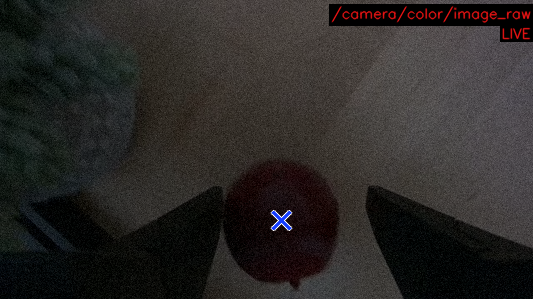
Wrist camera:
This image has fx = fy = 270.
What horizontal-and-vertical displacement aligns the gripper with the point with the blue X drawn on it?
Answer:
left: 0.6 cm, then down: 0.0 cm
